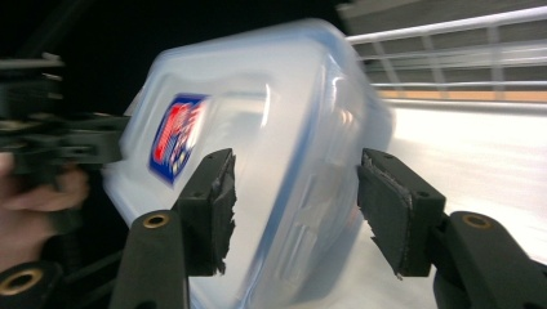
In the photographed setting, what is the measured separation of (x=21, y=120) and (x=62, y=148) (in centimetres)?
7.7

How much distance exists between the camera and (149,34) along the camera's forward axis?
1.08m

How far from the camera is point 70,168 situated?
26.1cm

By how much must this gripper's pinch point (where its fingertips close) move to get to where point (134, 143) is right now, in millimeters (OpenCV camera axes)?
(-136, -16, 145)

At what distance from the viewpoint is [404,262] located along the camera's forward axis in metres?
0.07

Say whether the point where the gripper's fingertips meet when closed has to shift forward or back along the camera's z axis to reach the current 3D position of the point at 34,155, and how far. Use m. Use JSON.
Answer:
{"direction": "forward", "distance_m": 0.095}

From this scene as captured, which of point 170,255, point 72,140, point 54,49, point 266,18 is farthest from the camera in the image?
point 266,18

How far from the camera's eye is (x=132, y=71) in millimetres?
1072

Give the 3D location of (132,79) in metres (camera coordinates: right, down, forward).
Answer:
(-0.543, -0.290, 1.077)

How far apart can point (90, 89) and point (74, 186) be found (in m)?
0.90

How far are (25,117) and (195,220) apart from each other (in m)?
0.27

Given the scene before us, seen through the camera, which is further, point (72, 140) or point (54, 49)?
point (54, 49)

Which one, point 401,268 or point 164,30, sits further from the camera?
point 164,30

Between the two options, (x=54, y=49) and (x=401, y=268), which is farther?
(x=54, y=49)

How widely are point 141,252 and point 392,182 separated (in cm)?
6.7

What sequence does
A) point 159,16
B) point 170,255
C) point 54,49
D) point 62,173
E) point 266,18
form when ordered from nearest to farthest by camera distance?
point 170,255 → point 62,173 → point 54,49 → point 159,16 → point 266,18

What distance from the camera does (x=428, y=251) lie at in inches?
2.83

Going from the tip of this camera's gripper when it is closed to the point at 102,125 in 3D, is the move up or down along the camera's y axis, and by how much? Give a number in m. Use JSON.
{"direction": "up", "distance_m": 0.033}

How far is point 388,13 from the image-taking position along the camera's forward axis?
4.931ft

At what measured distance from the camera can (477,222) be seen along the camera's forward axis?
6.5 centimetres

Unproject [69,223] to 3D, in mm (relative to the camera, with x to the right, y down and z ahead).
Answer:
(-204, 69, 278)

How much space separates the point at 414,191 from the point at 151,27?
123.9 cm

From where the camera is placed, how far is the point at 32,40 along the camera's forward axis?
865 mm

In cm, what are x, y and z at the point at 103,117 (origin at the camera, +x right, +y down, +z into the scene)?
(-16.0, -3.5, 26.4)

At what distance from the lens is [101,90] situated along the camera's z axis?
101.4cm

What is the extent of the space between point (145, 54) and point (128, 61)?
70mm

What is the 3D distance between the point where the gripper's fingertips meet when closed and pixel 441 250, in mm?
58
